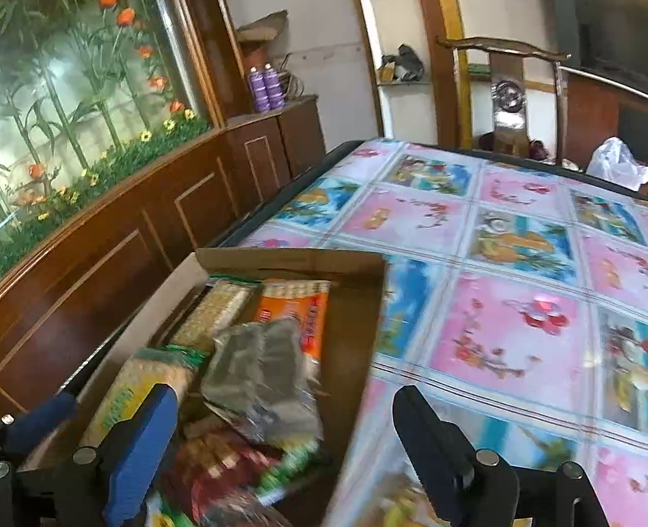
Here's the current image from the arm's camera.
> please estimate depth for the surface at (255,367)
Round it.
18 cm
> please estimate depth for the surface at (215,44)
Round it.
125 cm
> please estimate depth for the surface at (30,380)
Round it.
62 cm
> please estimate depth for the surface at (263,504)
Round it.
14 cm
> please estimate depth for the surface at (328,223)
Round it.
41 cm
